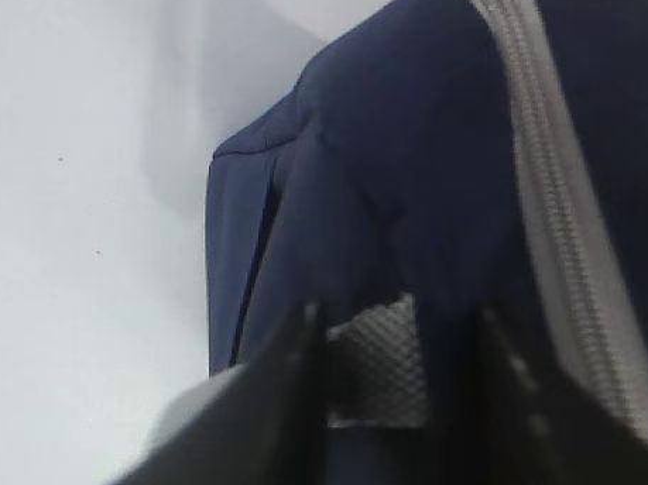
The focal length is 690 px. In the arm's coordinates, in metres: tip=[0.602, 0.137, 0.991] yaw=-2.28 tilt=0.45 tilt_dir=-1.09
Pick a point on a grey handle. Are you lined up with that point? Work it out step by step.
Grey handle: pixel (379, 378)
Spot straight below the gripper: (401, 375)
Gap right in the picture ~ -0.007 m
Gap up in the picture ~ 0.004 m
Picture right, in the arm's axes = (cos(yaw), sin(yaw)) = (cos(-2.28), sin(-2.28)) = (-0.651, -0.759)
Picture up, in the arm's axes = (-sin(yaw), cos(yaw)) = (0.759, -0.651)
Move = gap right * picture right + gap up * picture up = -0.007 * (-0.651, -0.759) + 0.004 * (0.759, -0.651) = (0.008, 0.003) m
Goal = tip + move = (0.602, 0.137) + (0.008, 0.003) = (0.610, 0.140) m
Distance to move = sqrt(0.008**2 + 0.003**2) = 0.009 m
Lined up (within 0.02 m)? 0.009 < 0.02, so yes
